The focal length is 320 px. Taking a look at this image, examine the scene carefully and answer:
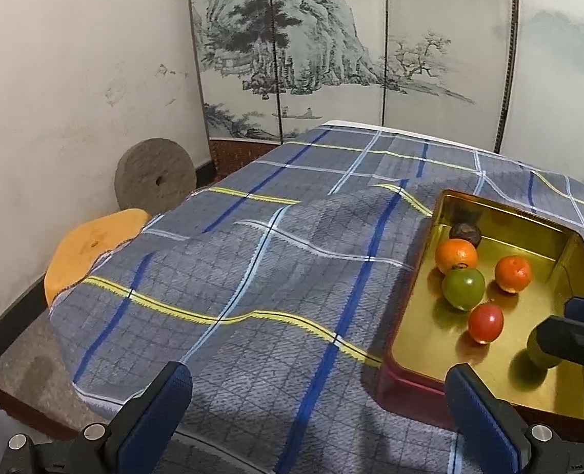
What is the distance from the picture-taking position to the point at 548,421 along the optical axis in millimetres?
106

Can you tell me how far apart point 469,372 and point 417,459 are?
10.3 centimetres

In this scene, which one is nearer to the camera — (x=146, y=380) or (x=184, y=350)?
(x=146, y=380)

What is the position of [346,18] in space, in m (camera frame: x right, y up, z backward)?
(0.189, 0.864, -0.999)

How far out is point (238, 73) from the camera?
1.384 metres

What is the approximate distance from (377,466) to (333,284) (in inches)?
5.69

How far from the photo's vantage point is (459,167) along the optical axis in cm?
48.1

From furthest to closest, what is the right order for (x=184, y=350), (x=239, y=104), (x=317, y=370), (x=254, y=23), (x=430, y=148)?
1. (x=239, y=104)
2. (x=254, y=23)
3. (x=430, y=148)
4. (x=184, y=350)
5. (x=317, y=370)

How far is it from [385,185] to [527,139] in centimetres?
74.7

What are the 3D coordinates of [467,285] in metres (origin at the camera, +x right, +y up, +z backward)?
(0.138, -0.036, -0.219)

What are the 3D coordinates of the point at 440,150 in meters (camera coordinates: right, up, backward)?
(0.279, 0.173, -0.542)

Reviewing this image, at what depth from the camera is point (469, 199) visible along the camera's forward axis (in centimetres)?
29.9

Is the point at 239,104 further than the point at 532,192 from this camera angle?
Yes

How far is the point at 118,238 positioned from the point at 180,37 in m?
1.300

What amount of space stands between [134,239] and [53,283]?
0.394 metres

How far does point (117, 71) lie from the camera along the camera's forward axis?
1.167 metres

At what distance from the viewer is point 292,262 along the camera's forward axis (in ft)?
0.984

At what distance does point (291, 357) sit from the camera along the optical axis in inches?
7.38

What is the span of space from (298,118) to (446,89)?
0.692 m

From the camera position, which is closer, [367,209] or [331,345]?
[331,345]

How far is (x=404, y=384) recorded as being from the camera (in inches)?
5.85

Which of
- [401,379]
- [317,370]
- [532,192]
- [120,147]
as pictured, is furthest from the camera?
[120,147]

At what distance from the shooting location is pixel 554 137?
66.2cm
